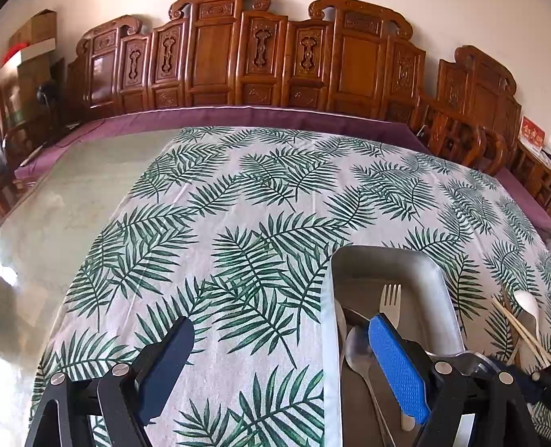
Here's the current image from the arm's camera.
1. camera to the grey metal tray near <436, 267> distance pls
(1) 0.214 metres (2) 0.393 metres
(1)
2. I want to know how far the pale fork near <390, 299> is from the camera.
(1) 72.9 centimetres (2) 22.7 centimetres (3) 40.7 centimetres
(2)
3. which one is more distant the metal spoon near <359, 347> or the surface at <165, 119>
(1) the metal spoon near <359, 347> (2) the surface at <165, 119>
(2)
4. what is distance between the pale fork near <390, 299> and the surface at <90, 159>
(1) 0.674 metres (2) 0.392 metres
(1)
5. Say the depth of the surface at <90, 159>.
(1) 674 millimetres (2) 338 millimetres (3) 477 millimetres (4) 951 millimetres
(3)
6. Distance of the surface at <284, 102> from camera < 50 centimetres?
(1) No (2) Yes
(1)
